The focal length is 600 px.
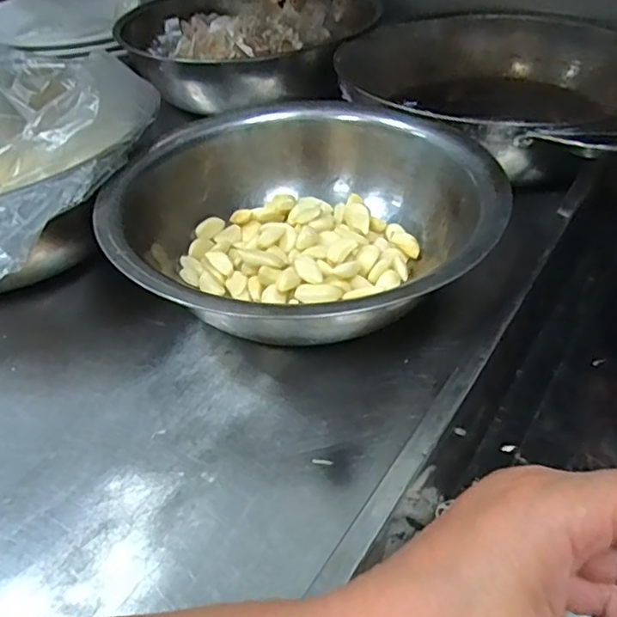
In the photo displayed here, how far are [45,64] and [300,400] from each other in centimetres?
43.1

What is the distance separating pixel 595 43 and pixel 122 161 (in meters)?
0.524

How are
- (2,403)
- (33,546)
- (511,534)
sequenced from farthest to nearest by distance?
(2,403)
(33,546)
(511,534)

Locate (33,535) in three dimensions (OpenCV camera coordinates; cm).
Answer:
(-14.8, 12.3, 32.2)

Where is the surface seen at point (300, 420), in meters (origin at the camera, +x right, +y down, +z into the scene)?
(-0.005, 0.069, 0.369)

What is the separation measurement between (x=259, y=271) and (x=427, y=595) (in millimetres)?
306

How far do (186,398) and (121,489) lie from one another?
0.071m

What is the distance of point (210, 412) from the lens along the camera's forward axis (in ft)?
1.236

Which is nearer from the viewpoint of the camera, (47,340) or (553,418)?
(553,418)

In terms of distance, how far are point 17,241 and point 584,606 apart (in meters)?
0.354

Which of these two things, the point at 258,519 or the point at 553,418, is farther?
the point at 553,418

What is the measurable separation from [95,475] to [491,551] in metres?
0.255

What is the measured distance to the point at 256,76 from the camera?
27.21 inches

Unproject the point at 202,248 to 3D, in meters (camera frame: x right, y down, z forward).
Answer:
(-0.087, -0.049, 0.488)

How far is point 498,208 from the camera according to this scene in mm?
390

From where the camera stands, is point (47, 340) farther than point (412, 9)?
No

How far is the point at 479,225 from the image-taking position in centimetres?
38.9

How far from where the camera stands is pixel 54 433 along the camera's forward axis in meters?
0.372

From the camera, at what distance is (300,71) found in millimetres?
691

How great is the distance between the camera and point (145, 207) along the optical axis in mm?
450

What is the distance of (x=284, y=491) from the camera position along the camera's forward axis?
1.092 ft

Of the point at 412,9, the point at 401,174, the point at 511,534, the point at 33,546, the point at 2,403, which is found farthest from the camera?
the point at 412,9

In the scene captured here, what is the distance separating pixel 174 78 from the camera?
69.2 centimetres
